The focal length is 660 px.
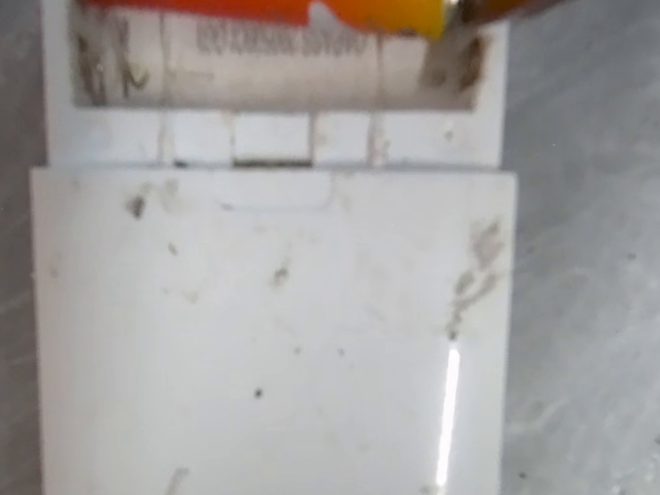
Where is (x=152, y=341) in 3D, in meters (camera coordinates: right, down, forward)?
(-0.020, 0.010, 0.072)

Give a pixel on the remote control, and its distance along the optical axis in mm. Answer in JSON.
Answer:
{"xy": [268, 402], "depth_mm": 73}

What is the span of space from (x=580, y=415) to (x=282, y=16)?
0.06m

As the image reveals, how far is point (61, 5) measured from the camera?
0.08 metres

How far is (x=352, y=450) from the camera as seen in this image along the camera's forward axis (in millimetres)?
74

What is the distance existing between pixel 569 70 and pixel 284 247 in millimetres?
43

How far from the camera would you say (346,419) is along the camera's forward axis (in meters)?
0.07

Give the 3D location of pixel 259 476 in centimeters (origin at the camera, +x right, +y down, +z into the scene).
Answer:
(-0.8, 2.5, 7.3)

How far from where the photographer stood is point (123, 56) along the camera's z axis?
79 millimetres

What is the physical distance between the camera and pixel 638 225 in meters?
0.09

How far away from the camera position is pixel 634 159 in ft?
0.29

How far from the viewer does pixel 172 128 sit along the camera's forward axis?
0.249 feet

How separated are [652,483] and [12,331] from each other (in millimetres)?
94

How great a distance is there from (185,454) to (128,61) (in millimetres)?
44

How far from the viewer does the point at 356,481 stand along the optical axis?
0.07 m
